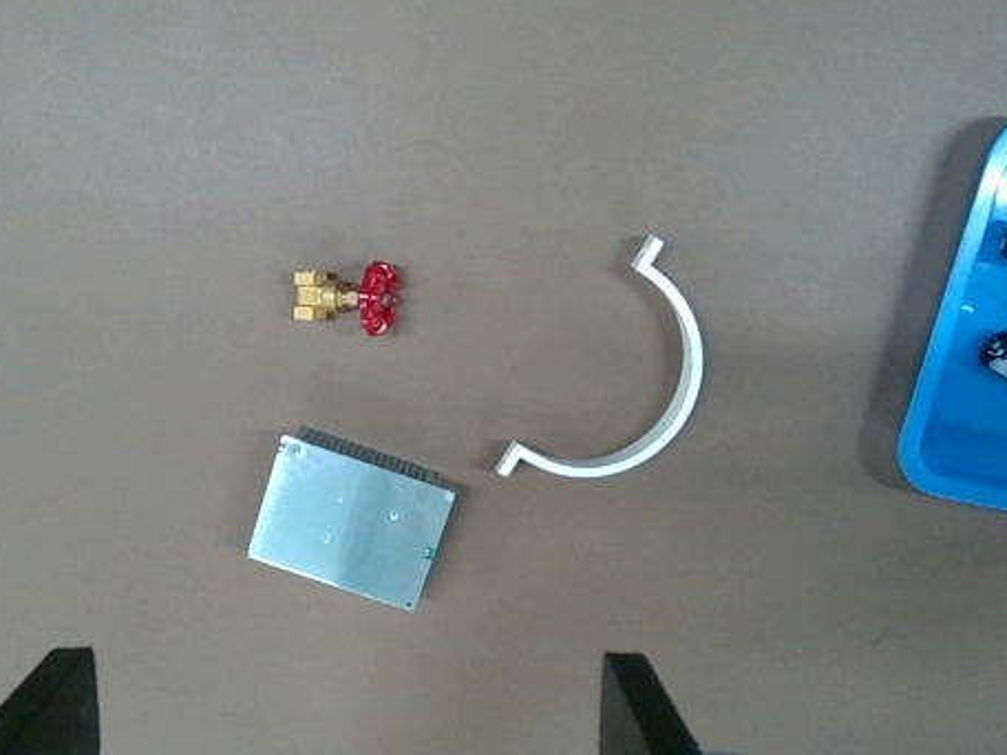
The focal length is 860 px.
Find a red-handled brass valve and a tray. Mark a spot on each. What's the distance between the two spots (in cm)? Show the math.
Red-handled brass valve: pixel (323, 299), depth: about 60.4 cm
Tray: pixel (992, 444), depth: about 61.0 cm
Gap across the image: about 49.1 cm
Depth gap = 61.0 - 60.4 = 0.6 cm
Straight-line distance = sqrt(gap across the image^2 + depth gap^2) = sqrt(49.1^2 + 0.6^2) = 49.1 cm
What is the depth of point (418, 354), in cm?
63.1
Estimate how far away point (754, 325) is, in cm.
60.8
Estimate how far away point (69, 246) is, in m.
0.635
